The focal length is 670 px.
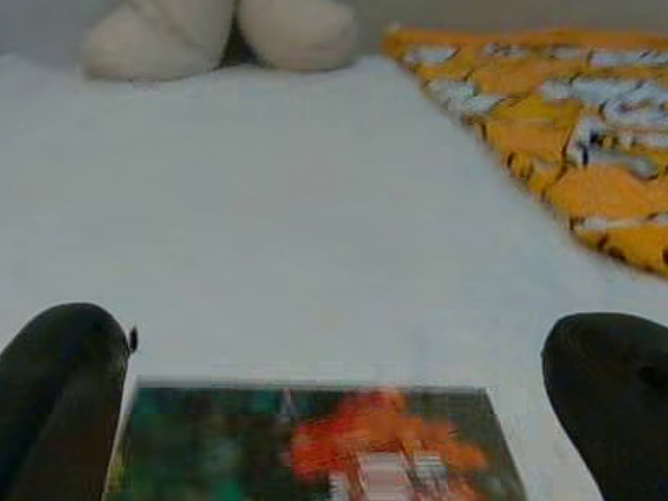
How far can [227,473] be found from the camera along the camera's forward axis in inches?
13.04

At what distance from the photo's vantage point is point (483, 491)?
0.323 m

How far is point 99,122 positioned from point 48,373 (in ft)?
2.978

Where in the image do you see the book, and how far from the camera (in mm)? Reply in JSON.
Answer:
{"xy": [324, 500], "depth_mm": 316}

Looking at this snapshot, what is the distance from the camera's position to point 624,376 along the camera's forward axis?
0.084 meters

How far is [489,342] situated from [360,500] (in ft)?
0.557

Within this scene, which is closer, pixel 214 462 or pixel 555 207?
pixel 214 462

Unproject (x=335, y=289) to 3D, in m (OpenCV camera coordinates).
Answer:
(0.001, 0.031, 0.509)

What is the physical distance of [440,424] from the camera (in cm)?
36.7

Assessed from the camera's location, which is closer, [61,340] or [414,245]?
[61,340]

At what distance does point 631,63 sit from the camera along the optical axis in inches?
46.34

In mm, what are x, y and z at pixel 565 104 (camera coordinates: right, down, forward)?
(310, -196, 929)

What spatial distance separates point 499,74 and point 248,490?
0.929 m

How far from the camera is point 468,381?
1.343 ft

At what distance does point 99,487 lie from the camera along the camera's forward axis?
8.6cm

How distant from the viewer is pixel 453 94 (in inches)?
39.30

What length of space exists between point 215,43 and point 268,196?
0.604m

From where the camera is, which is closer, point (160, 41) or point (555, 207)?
point (555, 207)
